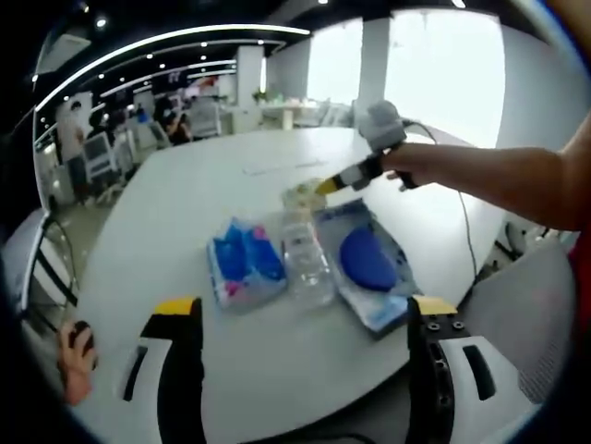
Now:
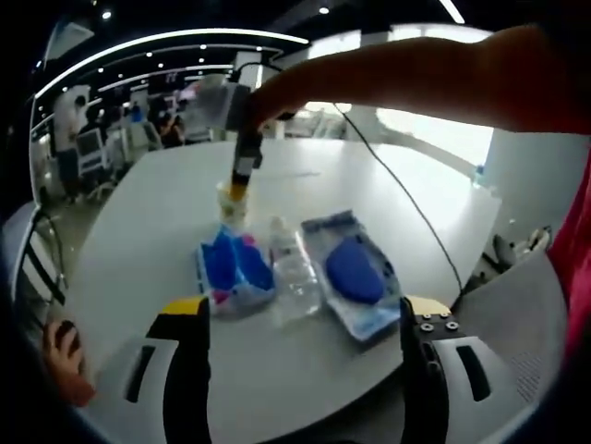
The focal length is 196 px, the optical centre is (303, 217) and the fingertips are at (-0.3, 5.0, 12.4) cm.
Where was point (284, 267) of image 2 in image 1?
[296, 258]
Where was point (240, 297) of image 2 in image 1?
[252, 288]
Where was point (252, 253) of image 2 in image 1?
[263, 245]
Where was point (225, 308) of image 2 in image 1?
[237, 300]
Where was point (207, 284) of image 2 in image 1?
[219, 277]
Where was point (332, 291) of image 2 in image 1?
[345, 280]
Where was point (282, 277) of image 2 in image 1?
[293, 267]
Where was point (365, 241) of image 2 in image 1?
[377, 229]
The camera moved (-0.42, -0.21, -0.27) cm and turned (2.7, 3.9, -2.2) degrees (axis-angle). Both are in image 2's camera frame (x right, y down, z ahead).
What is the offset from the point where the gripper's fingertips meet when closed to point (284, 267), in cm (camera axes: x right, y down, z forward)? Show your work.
Same point in image 1: (296, 258)
Lens distortion: small
Corrected for the turn = (296, 258) rotated by (-2.7, -3.9, 2.2) degrees = (281, 267)
Disparity in x = 281 - 284 = -3 px, too small to triangulate
Depth by eye ≈ 24.7 cm
Right of the camera = (x - centre x) · depth / focal length = (284 - 303) · 24.7 / 196 = -2.4 cm
Down from the camera = (y - centre y) · depth / focal length = (267 - 217) · 24.7 / 196 = 6.3 cm
From the fingertips = (right, down, depth) - fingertips = (-2.4, 6.3, 24.7) - (-0.3, 5.0, 12.4) = (-2.1, 1.3, 12.3) cm
Between the fingers? no
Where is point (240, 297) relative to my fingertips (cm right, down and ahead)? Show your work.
Same point in image 1: (252, 288)
Lens distortion: small
Corrected for the turn = (252, 288) rotated by (-2.7, -3.9, 2.2) degrees = (233, 298)
Disparity in x = 233 - 240 = -7 px, too small to triangulate
Depth by eye ≈ 21.7 cm
Right of the camera ≈ -7.7 cm
Down from the camera ≈ 9.7 cm
From the fingertips = (right, down, depth) - fingertips = (-7.7, 9.7, 21.7) - (-0.3, 5.0, 12.4) = (-7.4, 4.7, 9.3) cm
Between the fingers? no
